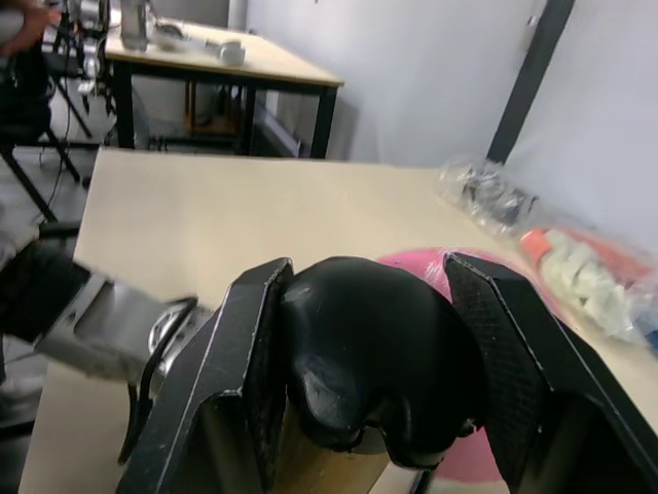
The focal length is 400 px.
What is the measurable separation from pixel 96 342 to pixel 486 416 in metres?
0.258

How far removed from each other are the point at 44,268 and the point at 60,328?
0.040m

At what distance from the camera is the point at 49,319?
0.817 feet

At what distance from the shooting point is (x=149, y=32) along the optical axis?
3.989 ft

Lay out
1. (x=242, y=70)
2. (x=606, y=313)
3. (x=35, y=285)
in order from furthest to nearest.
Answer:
(x=242, y=70)
(x=606, y=313)
(x=35, y=285)

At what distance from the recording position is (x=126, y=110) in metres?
1.157

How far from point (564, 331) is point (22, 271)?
292 mm

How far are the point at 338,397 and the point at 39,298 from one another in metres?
0.259

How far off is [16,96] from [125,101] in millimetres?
396

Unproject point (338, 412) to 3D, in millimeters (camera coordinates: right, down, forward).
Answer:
(2, 27, 64)

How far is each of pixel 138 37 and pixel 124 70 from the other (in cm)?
11.6

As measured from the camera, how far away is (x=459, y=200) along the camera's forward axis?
755mm

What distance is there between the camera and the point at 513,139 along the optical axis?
97.1 centimetres

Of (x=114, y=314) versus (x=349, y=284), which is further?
(x=114, y=314)

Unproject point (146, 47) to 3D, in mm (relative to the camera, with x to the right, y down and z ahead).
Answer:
(-534, -568, 1165)

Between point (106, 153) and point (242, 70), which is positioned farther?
point (242, 70)

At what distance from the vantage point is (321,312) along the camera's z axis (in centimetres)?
7.3

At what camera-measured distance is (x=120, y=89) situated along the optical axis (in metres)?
1.121

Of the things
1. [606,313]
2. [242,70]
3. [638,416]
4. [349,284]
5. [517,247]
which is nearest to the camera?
[638,416]

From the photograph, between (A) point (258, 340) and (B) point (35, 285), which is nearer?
(A) point (258, 340)

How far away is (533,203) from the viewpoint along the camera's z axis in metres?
0.688

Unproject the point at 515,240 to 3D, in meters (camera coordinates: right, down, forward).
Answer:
(0.303, -0.004, 0.653)

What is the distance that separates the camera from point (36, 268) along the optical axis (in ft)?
0.825
